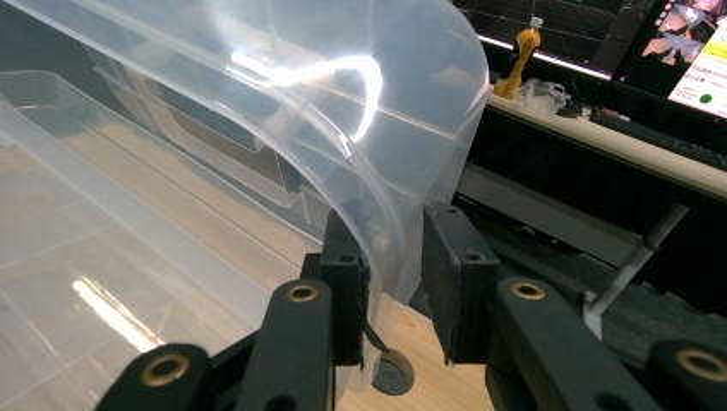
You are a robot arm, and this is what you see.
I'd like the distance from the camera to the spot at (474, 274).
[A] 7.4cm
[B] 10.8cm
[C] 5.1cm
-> [A] 7.4cm
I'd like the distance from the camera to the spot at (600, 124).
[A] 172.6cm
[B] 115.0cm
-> [B] 115.0cm
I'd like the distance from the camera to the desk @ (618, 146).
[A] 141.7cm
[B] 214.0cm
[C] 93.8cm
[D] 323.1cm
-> [C] 93.8cm
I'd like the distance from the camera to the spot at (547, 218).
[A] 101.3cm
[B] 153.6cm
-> [B] 153.6cm
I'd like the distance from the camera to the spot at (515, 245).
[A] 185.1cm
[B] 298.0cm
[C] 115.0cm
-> [A] 185.1cm
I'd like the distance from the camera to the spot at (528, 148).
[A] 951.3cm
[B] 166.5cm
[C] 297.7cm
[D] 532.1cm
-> [B] 166.5cm
